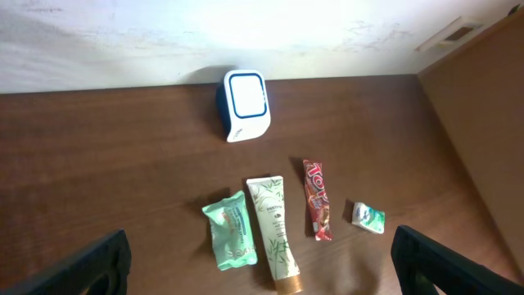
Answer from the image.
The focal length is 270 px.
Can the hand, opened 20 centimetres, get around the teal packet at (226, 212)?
Yep

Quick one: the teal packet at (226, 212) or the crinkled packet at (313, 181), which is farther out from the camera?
The crinkled packet

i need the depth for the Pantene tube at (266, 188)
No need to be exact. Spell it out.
Fifty-three centimetres

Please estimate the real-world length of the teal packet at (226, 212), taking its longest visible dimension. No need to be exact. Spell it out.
Eleven centimetres

